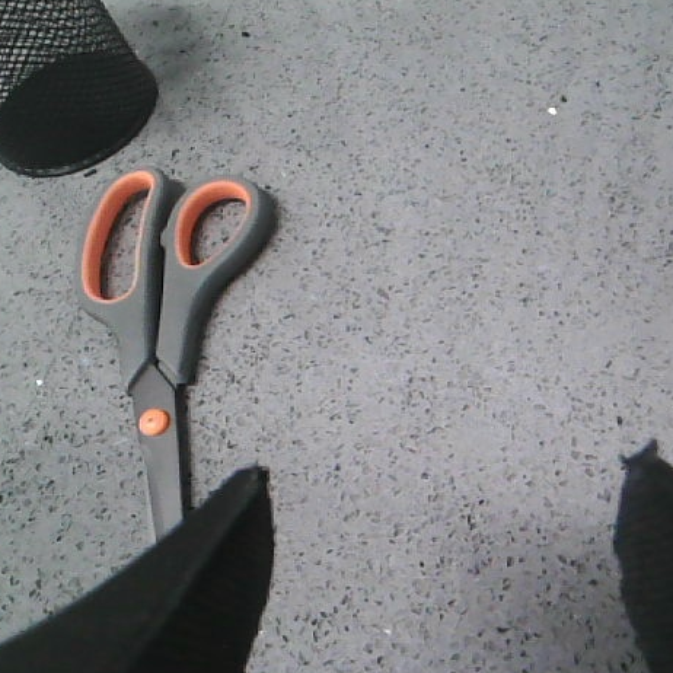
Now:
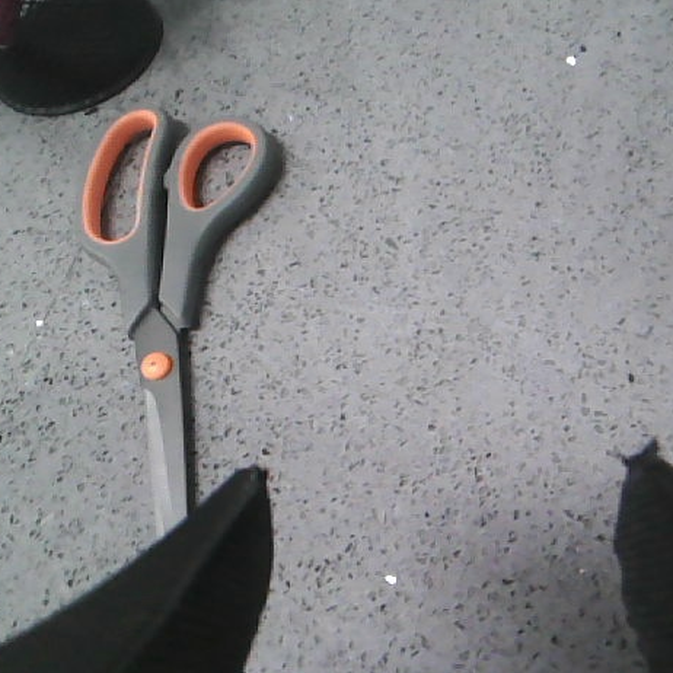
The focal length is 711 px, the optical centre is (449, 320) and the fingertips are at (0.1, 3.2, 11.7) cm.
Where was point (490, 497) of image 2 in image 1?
[483, 544]
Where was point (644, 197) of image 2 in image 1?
[627, 241]
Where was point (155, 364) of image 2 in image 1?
[152, 420]
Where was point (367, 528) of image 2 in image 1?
[363, 579]
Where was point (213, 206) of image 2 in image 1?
[209, 262]
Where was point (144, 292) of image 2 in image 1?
[142, 348]
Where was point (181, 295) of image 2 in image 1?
[178, 350]
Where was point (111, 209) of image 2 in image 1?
[110, 267]
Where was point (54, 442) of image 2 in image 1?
[54, 500]
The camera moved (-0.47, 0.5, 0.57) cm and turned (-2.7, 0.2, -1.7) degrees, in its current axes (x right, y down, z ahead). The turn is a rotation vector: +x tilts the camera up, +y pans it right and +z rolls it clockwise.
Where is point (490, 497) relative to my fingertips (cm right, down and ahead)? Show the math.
Same point in image 1: (483, 544)
Lens distortion: small
Corrected for the turn = (483, 544) rotated by (2.7, -0.2, 1.7) degrees = (474, 509)
Parallax in x = 474 - 490 = -16 px
Pixels from centre = 474 - 449 = 25 px
Depth = (focal length * move right - pixels from centre * move ahead) / parallax = (711 * (-0.47) - 25 * 0.57) / (-16) = (-334.17 - 14.25) / (-16) = -348.42 / (-16) = 21.8 cm
Right of the camera = (x - centre x) * depth / focal length = (490 - 449) * 21.8 / 711 = 1.3 cm
Down from the camera = (y - centre y) * depth / focal length = (497 - 320) * 21.8 / 711 = 5.4 cm
From the fingertips = (right, down, depth) - fingertips = (1.3, 5.4, 21.8) - (0.1, 3.2, 11.7) = (1.2, 2.2, 10.1) cm
Between the fingers? no
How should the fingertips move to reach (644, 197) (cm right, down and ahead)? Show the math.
Same point in image 1: (627, 241)
Lens distortion: small
Corrected for the turn = (627, 241) rotated by (2.7, -0.2, 1.7) degrees = (628, 212)
Parallax in x = 628 - 644 = -16 px
Pixels from centre = 628 - 449 = 179 px
Depth = (focal length * move right - pixels from centre * move ahead) / parallax = (711 * (-0.47) - 179 * 0.57) / (-16) = (-334.17 - 102.03) / (-16) = -436.2 / (-16) = 27.3 cm
Right of the camera = (x - centre x) * depth / focal length = (644 - 449) * 27.3 / 711 = 7.5 cm
Down from the camera = (y - centre y) * depth / focal length = (197 - 320) * 27.3 / 711 = -4.7 cm
From the fingertips = (right, down, depth) - fingertips = (7.5, -4.7, 27.3) - (0.1, 3.2, 11.7) = (7.4, -7.9, 15.6) cm
Between the fingers? no
